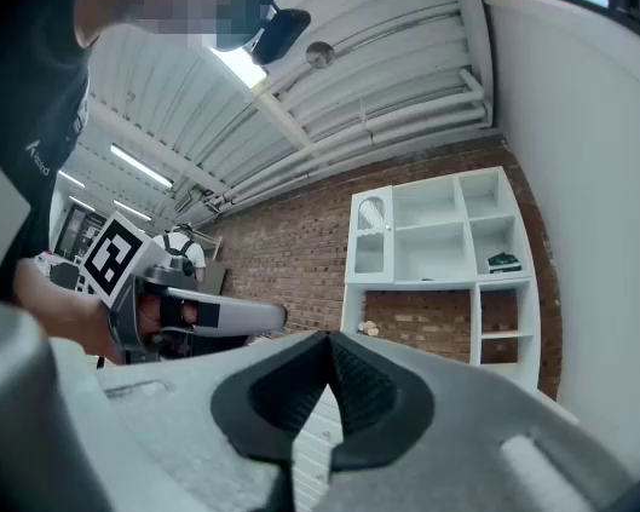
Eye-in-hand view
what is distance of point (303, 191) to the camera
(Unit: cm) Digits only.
229
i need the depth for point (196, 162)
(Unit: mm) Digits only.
2661
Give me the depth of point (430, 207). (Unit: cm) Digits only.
119
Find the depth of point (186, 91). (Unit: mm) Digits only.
1413
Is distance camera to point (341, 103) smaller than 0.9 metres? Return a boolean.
false
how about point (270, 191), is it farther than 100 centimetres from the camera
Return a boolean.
true
